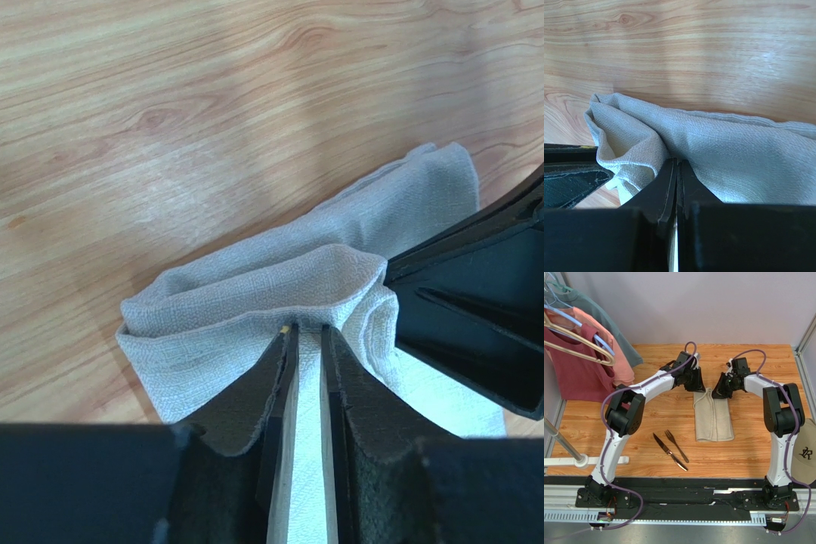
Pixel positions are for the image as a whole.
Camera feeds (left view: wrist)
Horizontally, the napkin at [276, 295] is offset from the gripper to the left.
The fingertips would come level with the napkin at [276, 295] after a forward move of 1.7 centimetres.
